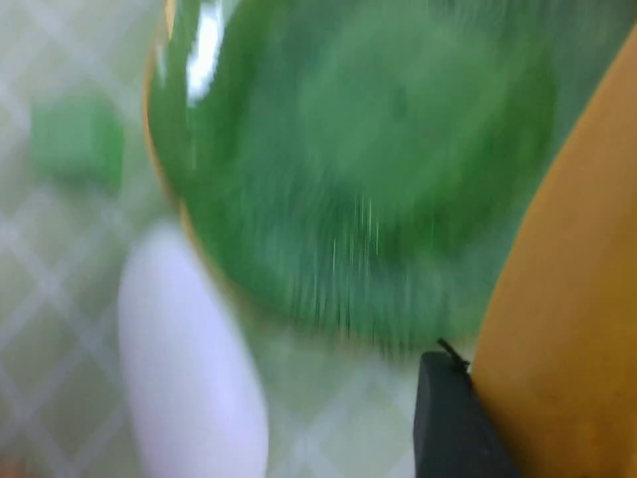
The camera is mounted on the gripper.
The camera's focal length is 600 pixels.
> How far would I have to move to get from the spot at pixel (251, 175) to the plate @ (353, 166) in a straight line?
About 1.9 inches.
> Distance of the spot at pixel (122, 433) from the lens?
About 10.6 inches.
> Locate the green cube with one point.
(77, 142)
> How much more depth does the spot at pixel (170, 121) have than the spot at pixel (607, 307)?
About 7.9 inches.
